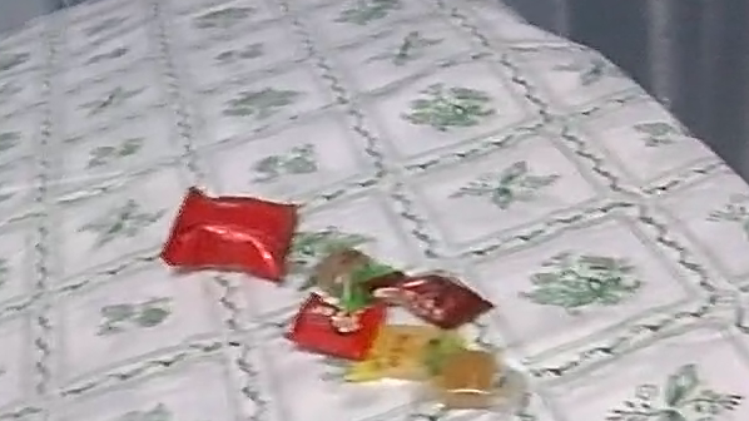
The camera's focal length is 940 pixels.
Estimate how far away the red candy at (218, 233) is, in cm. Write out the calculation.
True size ≈ 6.2 cm
Edges: (174, 226), (290, 245)
Apparent size = √((290 - 174)² + (245 - 226)²) = 118 px
Distance = focal length · true size / apparent size = 940 · 6.2 / 118 = 49.4 cm
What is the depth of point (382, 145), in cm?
54.3
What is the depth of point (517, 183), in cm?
48.8
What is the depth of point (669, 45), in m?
1.08
